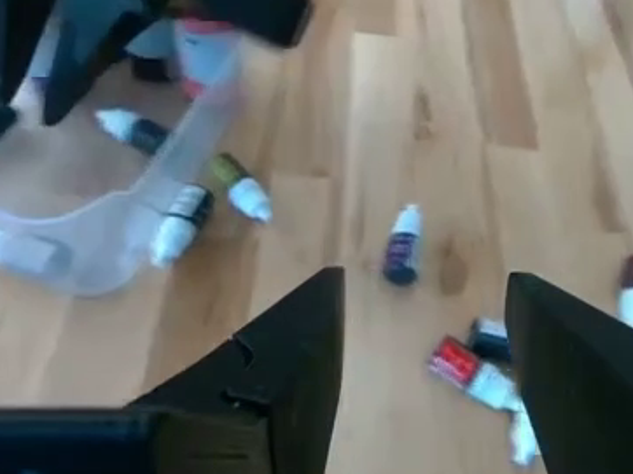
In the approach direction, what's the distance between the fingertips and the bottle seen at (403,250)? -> about 19.7 cm
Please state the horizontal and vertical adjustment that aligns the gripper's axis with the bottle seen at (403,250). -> left: 0.1 cm and down: 8.1 cm
